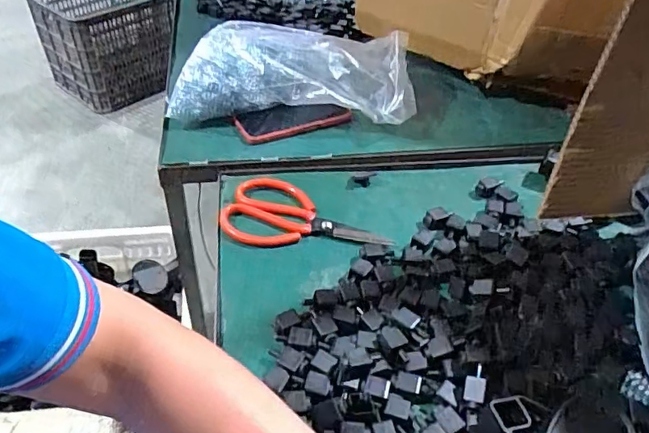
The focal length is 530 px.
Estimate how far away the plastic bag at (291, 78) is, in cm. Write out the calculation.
Opposite edges: (170, 93), (415, 93)
Physical size: about 35.0 cm
Size in the image = 415 - 170 = 245 px
Distance = focal length * physical size / size in the image = 530 * 35.0 / 245 = 75.7 cm
